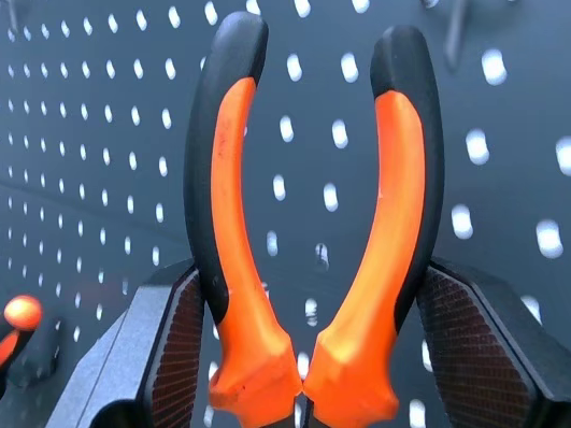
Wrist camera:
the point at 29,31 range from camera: 25.5 cm.
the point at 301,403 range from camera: 9.0 cm.
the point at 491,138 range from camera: 13.4 cm.
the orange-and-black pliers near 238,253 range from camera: 8.5 cm.
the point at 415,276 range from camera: 8.5 cm.
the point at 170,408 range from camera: 6.6 cm.
